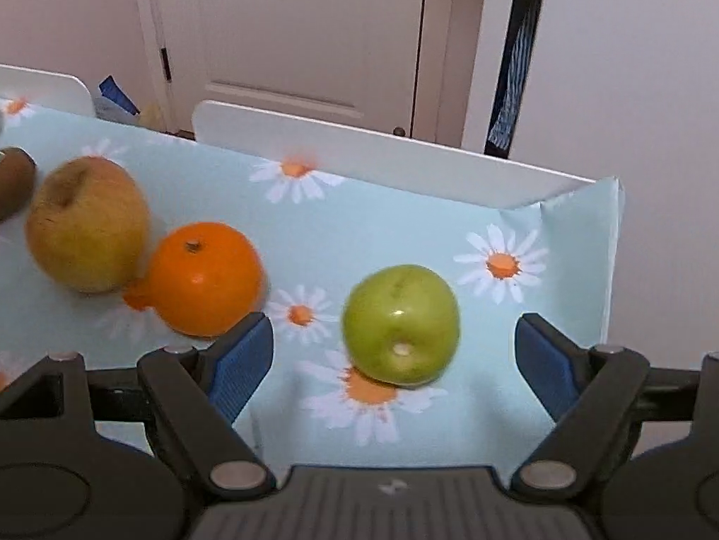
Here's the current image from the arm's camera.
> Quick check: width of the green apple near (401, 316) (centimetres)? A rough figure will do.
5 cm
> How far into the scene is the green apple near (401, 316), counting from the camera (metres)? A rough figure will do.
0.21 m
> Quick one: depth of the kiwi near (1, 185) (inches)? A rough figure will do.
11 in
